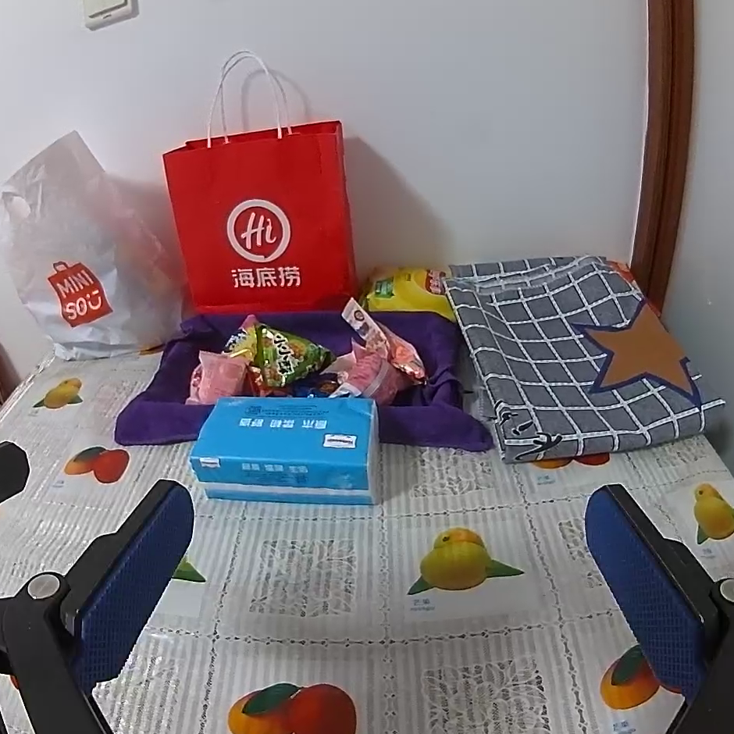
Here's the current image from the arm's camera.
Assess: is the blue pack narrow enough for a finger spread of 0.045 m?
no
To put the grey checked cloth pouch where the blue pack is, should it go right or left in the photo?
left
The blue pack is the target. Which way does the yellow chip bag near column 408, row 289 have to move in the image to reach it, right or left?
left
